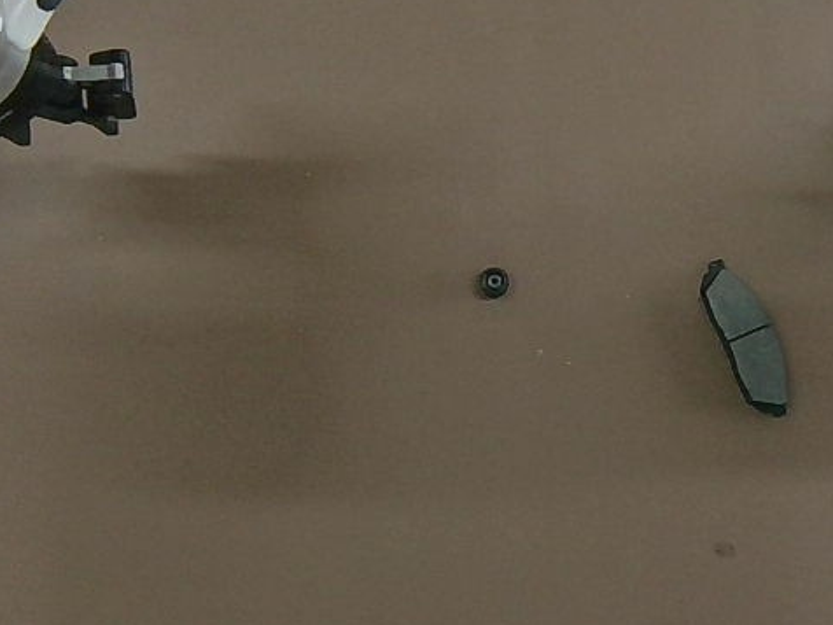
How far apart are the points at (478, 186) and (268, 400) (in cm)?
21.6
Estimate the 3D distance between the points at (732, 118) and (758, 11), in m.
0.08
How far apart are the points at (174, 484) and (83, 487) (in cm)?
6.5
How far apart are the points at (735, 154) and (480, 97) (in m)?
0.20
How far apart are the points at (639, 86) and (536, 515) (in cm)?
32.2
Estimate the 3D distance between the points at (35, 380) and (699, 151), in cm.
50.9
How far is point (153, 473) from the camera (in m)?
0.85
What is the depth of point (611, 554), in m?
0.85
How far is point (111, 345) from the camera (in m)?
0.86
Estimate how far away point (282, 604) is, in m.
0.84
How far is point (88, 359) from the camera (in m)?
0.86
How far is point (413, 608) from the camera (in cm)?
84.6
